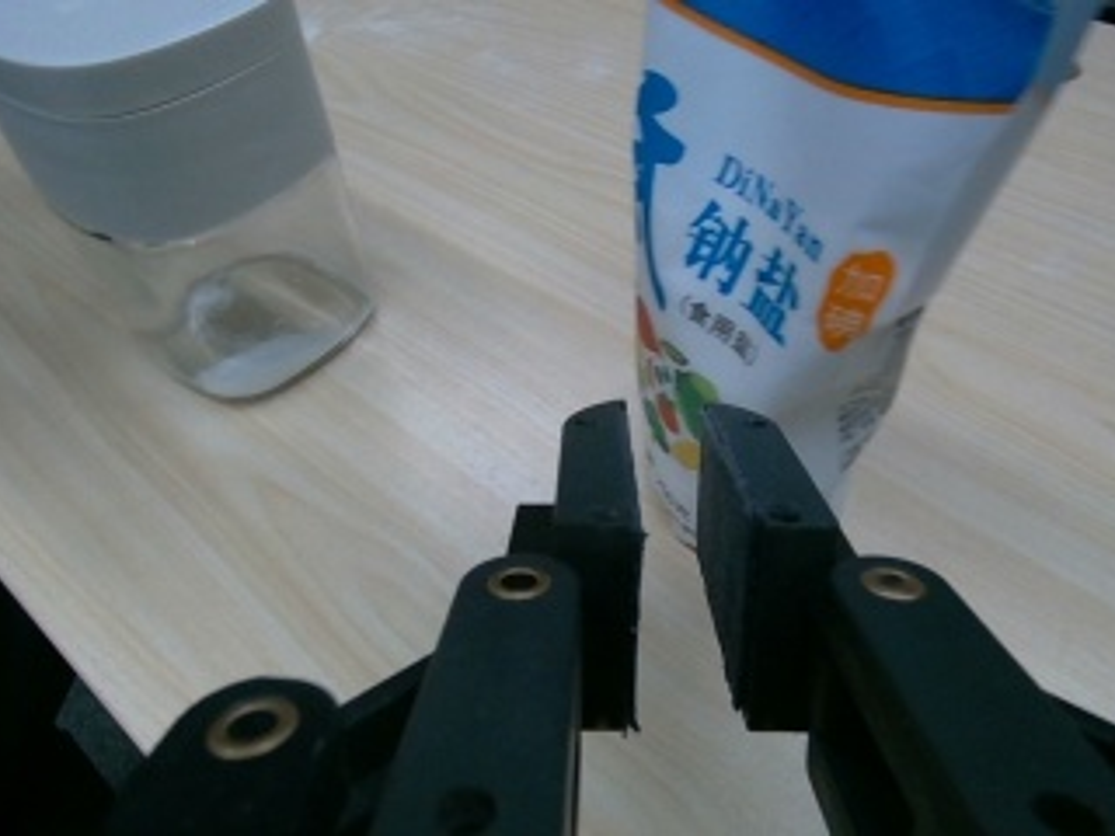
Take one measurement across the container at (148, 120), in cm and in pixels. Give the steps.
Physical size ≈ 7.8 cm
Opposite edges: (64, 218), (306, 53)
Apparent size = √((306 − 64)² + (218 − 53)²) = 293 px
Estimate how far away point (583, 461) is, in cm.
9.1
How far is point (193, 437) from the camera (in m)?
0.241
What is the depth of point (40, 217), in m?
0.313
